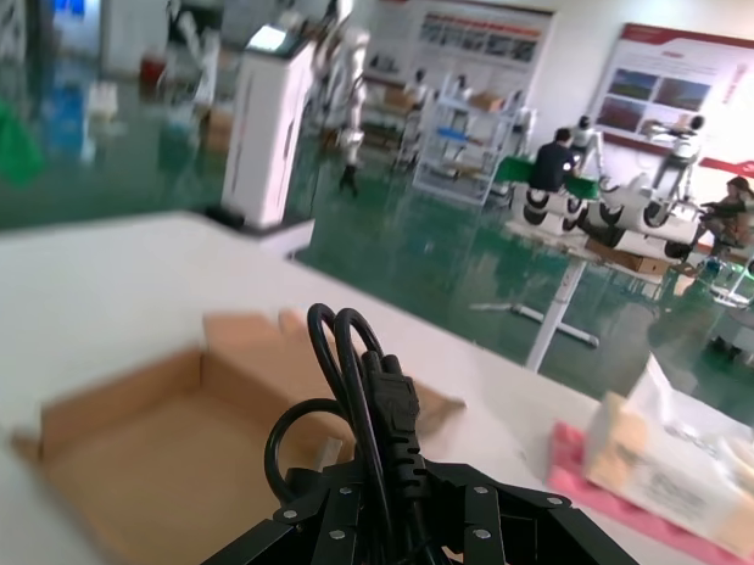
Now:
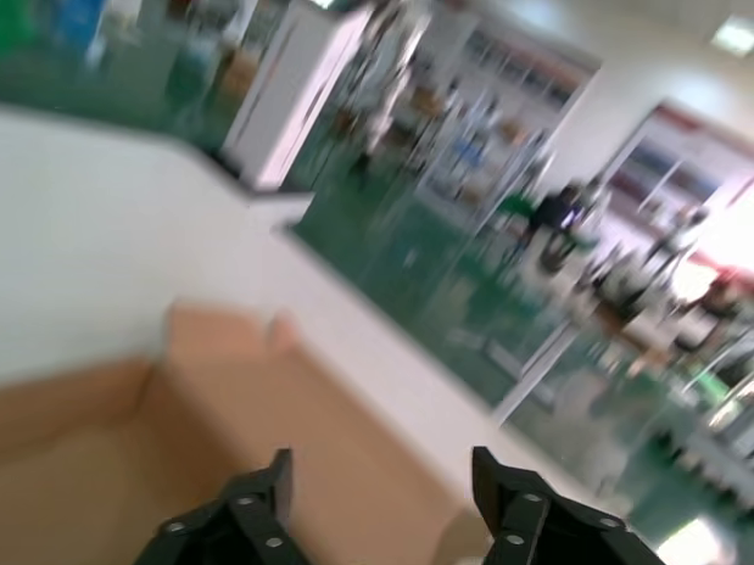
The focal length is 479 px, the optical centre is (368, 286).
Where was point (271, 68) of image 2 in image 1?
[244, 119]
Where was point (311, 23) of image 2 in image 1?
[265, 71]
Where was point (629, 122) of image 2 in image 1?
[599, 52]
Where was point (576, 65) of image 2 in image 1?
[533, 13]
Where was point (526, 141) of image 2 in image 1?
[505, 104]
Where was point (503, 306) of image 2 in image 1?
[531, 264]
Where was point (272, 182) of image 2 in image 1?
[273, 219]
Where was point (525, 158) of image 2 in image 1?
[509, 120]
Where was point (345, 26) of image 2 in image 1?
[294, 65]
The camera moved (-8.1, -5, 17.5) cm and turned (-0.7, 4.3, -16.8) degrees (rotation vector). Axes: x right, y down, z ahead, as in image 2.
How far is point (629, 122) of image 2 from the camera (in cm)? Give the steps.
Same point in image 1: (599, 52)
Lens distortion: small
With the camera's turn undone = (599, 52) rotated by (0.7, -4.3, 16.8) degrees = (614, 123)
Shift in x = 614 - 629 = -15 px
Pixels from centre = 614 - 368 = 246 px
Depth = (focal length × move right - pixels from centre × move ahead) / shift = (479 × (-8.1) - 246 × 17.5) / (-15) = (-3879.9 - 4305) / (-15) = -8184.9 / (-15) = 545.7 cm
